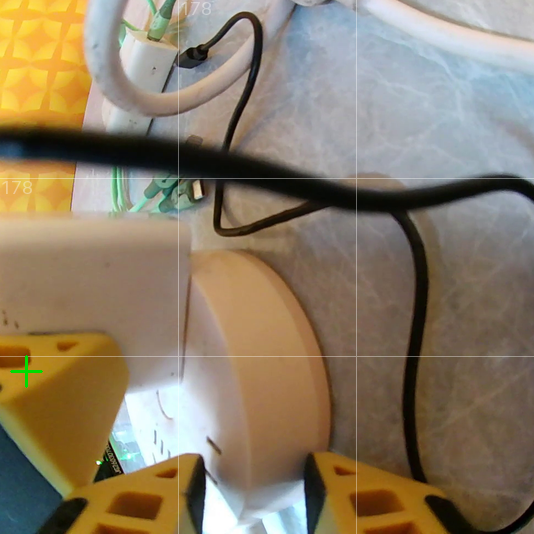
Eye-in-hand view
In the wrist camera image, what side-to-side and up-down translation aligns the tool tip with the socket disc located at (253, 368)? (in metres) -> Right by 0.000 metres, up by 0.025 metres.
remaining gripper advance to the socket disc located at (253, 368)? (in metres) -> About 0.009 metres.
